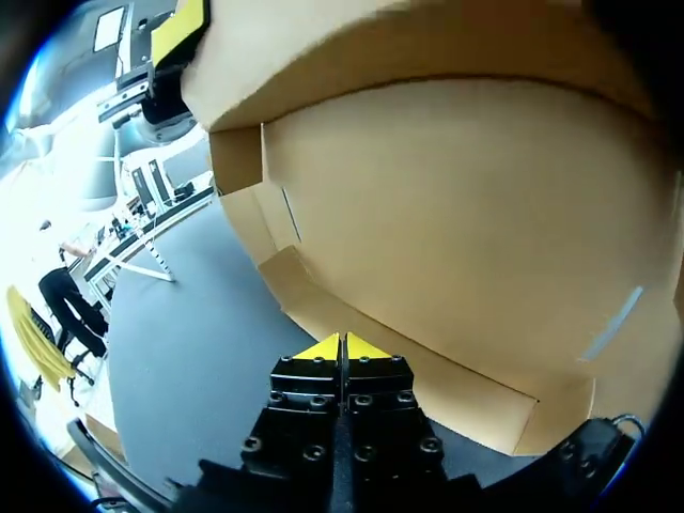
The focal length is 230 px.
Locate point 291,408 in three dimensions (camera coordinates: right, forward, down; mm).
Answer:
(-18, 64, 53)

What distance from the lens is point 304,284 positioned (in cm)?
18.6

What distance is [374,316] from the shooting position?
0.148 metres

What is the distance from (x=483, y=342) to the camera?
0.286ft

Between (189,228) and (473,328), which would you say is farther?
(189,228)

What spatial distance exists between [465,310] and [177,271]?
0.354 metres

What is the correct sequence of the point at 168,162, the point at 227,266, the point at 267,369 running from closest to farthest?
1. the point at 267,369
2. the point at 227,266
3. the point at 168,162

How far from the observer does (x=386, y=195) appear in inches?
3.47

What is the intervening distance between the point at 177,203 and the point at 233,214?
1.212 metres

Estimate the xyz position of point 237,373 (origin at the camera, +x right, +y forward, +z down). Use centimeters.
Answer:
(-7.4, 12.9, 8.1)

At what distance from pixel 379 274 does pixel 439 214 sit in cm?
5.3

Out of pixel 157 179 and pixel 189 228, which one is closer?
pixel 189 228

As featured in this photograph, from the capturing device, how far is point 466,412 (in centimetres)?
8.2

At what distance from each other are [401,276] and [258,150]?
0.124m

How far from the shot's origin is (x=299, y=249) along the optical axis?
0.174 meters

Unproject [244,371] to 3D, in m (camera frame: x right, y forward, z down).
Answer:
(-0.069, 0.130, 0.079)

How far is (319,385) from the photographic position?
0.071m

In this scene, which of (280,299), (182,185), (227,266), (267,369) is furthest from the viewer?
(182,185)

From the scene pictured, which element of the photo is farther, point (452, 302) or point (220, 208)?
point (220, 208)

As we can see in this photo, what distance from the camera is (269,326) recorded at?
164 millimetres

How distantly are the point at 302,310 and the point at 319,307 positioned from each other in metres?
0.013

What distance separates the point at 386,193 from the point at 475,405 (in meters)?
0.115

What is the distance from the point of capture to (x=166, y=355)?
143 mm
